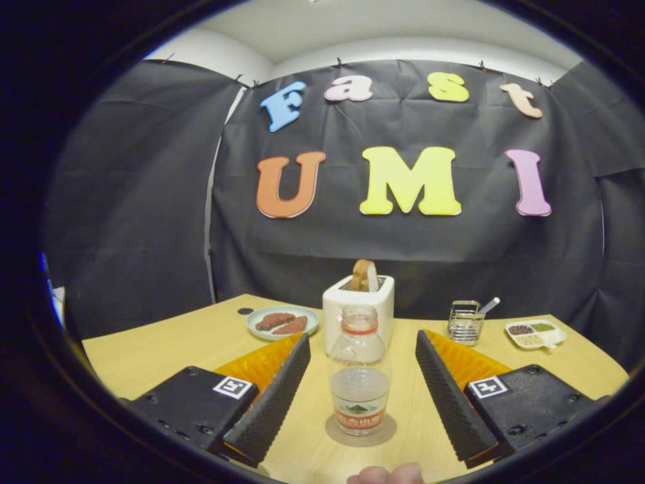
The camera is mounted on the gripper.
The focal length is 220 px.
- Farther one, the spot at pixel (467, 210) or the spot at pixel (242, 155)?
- The spot at pixel (242, 155)
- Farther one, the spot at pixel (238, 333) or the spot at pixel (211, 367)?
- The spot at pixel (238, 333)
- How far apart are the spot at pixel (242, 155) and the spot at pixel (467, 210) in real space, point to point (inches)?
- 42.0 inches
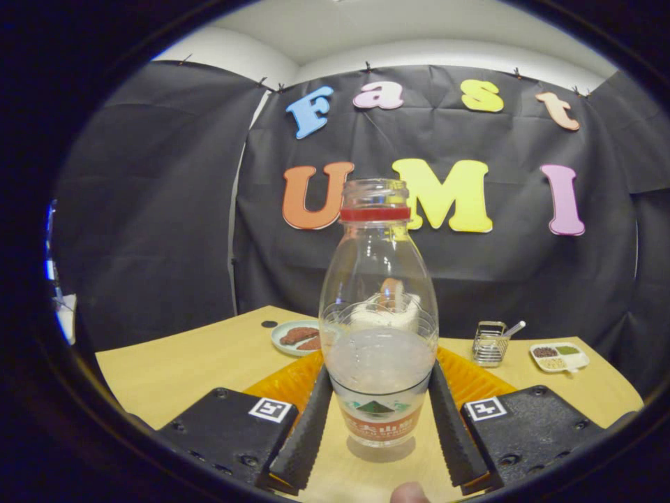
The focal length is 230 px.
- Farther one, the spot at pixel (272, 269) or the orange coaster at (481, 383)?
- The spot at pixel (272, 269)
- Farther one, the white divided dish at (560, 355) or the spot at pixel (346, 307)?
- The white divided dish at (560, 355)
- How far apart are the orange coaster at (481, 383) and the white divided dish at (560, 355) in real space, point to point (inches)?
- 18.7 inches
